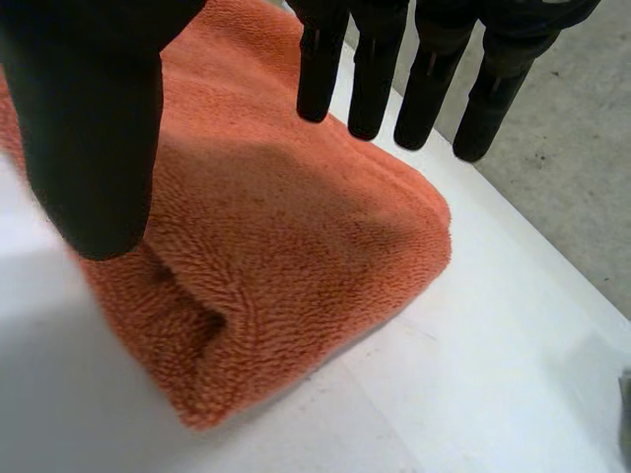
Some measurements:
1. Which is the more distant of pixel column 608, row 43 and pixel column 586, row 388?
pixel column 608, row 43
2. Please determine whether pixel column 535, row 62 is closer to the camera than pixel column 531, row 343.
no
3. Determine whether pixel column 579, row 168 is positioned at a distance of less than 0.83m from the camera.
yes
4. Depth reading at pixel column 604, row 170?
0.533m
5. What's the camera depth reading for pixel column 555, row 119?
0.556m
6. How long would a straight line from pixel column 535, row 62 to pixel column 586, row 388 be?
0.470m
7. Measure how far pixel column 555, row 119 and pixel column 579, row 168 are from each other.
0.077m
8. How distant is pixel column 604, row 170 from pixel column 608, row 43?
0.166m
